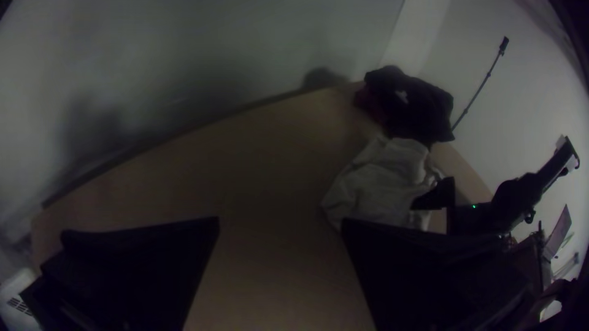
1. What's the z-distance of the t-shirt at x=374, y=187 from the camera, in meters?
Roughly 0.407 m
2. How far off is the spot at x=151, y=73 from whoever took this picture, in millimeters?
Roughly 372 mm
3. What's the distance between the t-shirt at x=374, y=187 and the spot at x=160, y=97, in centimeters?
Roughly 52.8 cm
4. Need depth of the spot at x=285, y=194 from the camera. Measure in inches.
Roughly 14.6 in
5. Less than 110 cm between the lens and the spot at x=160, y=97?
Yes
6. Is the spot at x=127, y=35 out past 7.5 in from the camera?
Yes
